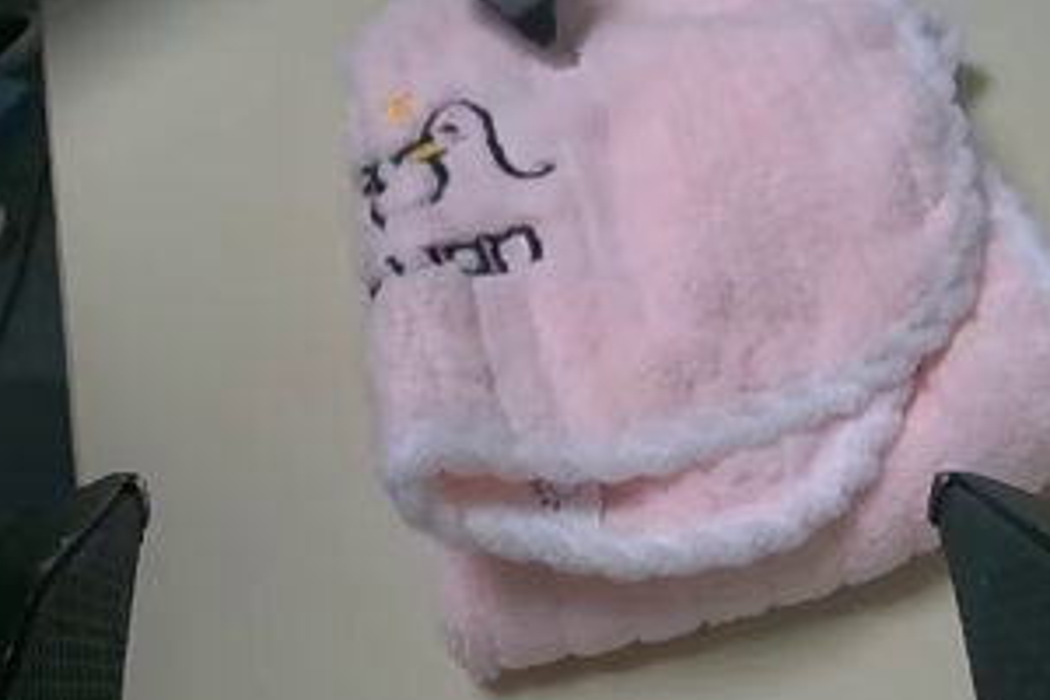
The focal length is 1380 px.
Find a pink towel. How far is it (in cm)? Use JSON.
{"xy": [705, 278], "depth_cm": 27.8}
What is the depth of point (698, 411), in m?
0.271
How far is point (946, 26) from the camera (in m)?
0.321
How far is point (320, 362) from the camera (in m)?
0.353
